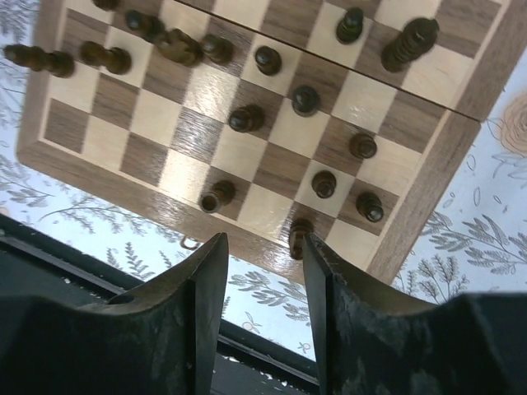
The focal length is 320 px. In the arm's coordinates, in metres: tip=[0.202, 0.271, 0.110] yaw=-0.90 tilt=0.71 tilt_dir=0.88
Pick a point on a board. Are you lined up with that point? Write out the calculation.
Board: pixel (142, 139)
Spot straight below the gripper: (283, 210)
Offset right in the picture ≈ -0.097 m
Offset up in the picture ≈ 0.049 m
Picture right, in the arm's axes = (cos(yaw), sin(yaw)) = (cos(-0.90), sin(-0.90)) = (0.622, -0.783)
Picture up, in the arm's axes = (-sin(yaw), cos(yaw)) = (0.783, 0.622)
Move = offset right × picture right + offset up × picture up = -0.097 × (0.622, -0.783) + 0.049 × (0.783, 0.622) = (-0.022, 0.106) m
New position = tip + move = (0.202, 0.271) + (-0.022, 0.106) = (0.180, 0.377) m
Length of the move = √((-0.022)² + 0.106²) = 0.108 m
Lined up (within 0.02 m)? 0.108 ≥ 0.02, so no
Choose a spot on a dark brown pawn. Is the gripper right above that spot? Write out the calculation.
Dark brown pawn: pixel (58, 62)
Spot straight below the gripper: (283, 210)
Offset right in the picture ≈ -0.141 m
Offset up in the picture ≈ 0.098 m
Picture right, in the arm's axes = (cos(yaw), sin(yaw)) = (cos(-0.90), sin(-0.90)) = (0.622, -0.783)
Picture up, in the arm's axes = (-sin(yaw), cos(yaw)) = (0.783, 0.622)
Move = offset right × picture right + offset up × picture up = -0.141 × (0.622, -0.783) + 0.098 × (0.783, 0.622) = (-0.011, 0.171) m
New position = tip + move = (0.202, 0.271) + (-0.011, 0.171) = (0.191, 0.442) m
Length of the move = √((-0.011)² + 0.171²) = 0.171 m
Lined up (within 0.02 m)? 0.171 ≥ 0.02, so no
